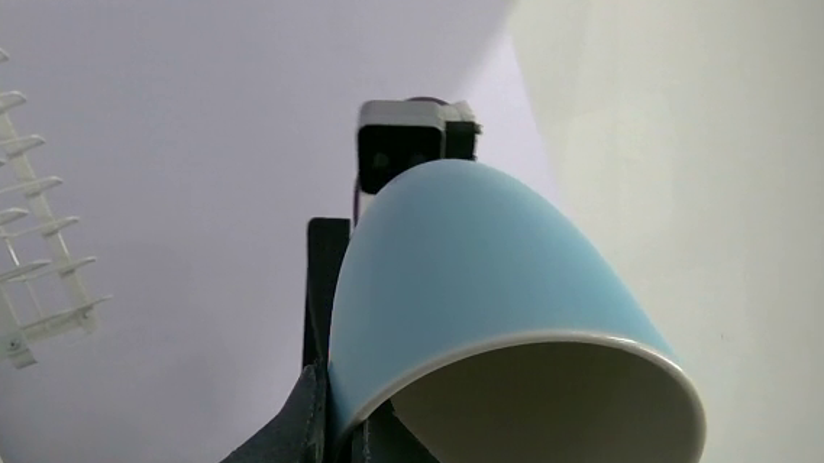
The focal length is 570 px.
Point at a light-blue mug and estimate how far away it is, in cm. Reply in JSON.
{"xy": [490, 294], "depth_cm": 11.3}
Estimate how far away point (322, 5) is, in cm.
79.7
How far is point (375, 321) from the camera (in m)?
0.12
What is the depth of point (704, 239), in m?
1.00
